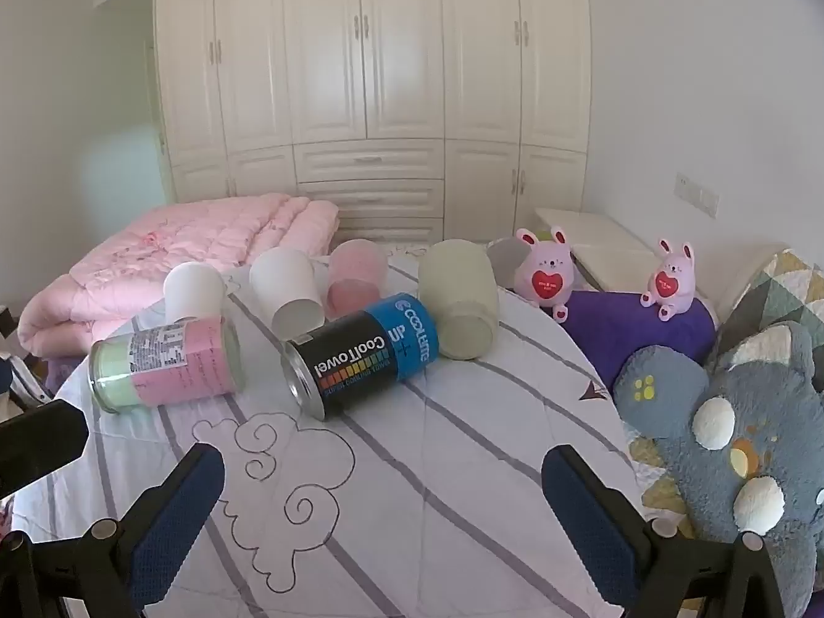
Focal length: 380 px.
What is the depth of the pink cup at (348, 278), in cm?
38.7
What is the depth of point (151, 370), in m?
0.259
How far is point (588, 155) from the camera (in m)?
1.629
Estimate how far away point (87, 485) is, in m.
0.213
